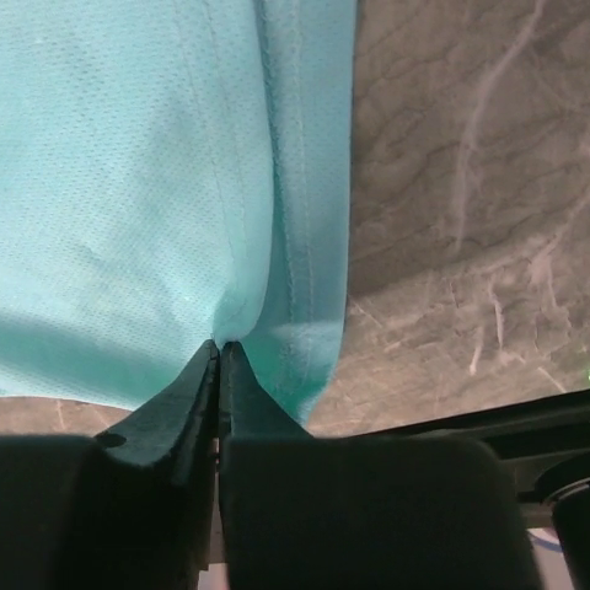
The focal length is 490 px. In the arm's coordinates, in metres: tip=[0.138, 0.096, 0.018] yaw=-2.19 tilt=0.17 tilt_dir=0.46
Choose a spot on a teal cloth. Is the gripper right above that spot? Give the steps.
Teal cloth: at (89, 187)
Spot straight below the gripper: (225, 337)
Error right in the picture: about -0.034 m
Error up in the picture: about 0.052 m
Picture right, in the arm's axes = (cos(yaw), sin(yaw)) = (cos(-2.19), sin(-2.19)) = (-0.580, -0.814)
Picture up, in the arm's axes = (-sin(yaw), cos(yaw)) = (0.814, -0.580)
Move = error right * picture right + error up * picture up = -0.034 * (-0.580, -0.814) + 0.052 * (0.814, -0.580) = (0.062, -0.002) m
Goal = tip + move = (0.138, 0.096) + (0.062, -0.002) = (0.200, 0.094) m
Length of the move = sqrt(0.062^2 + (-0.002)^2) = 0.062 m
Lined up (within 0.02 m)? 0.062 >= 0.02, so no
